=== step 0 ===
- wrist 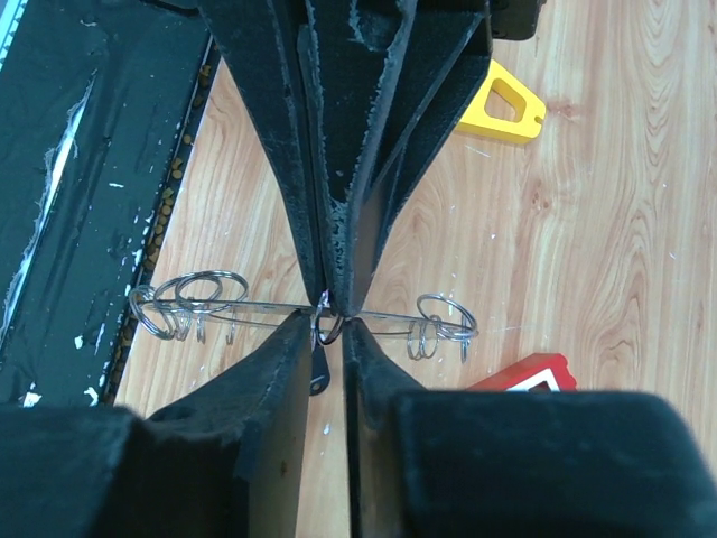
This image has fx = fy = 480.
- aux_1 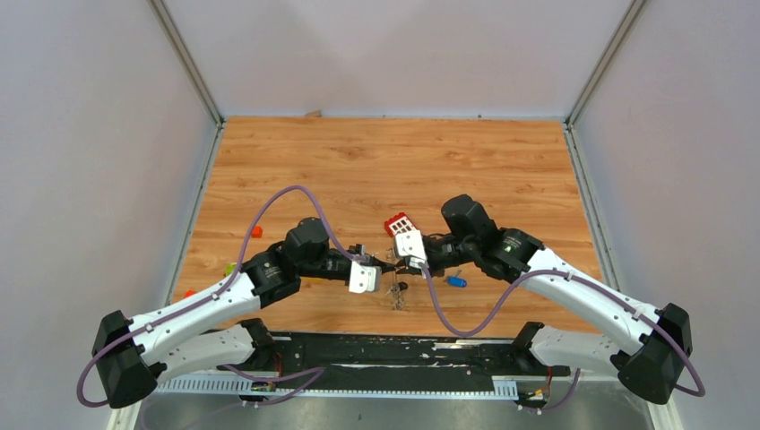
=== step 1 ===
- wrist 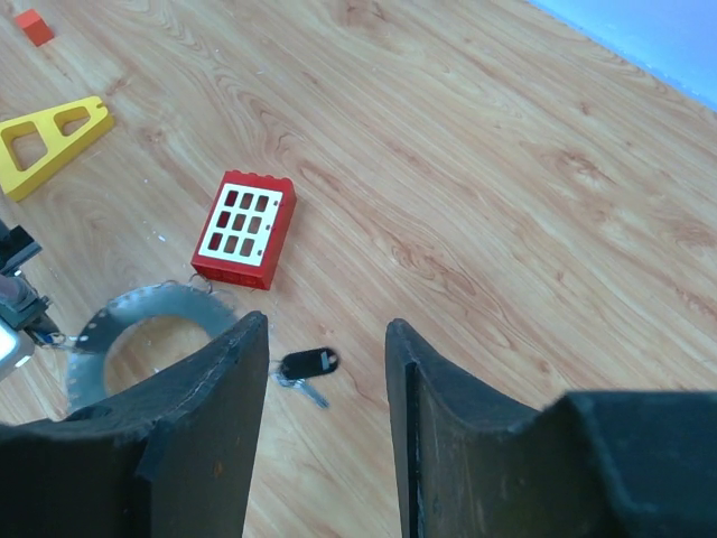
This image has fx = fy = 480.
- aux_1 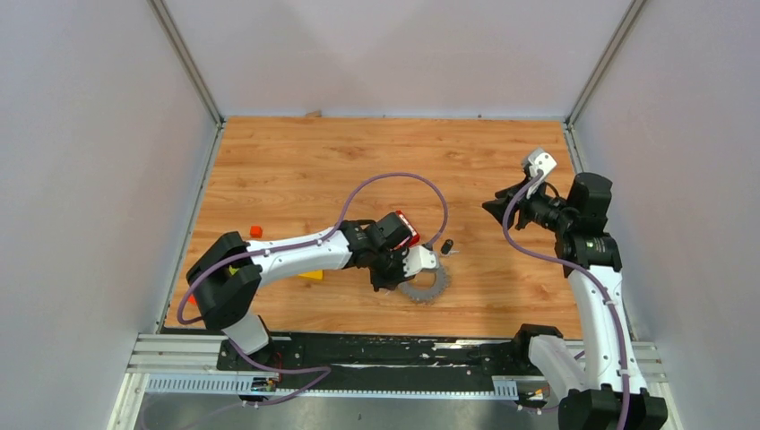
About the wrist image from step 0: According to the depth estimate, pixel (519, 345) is 0.375 m from the camera.
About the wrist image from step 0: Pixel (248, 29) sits 0.083 m from the camera.
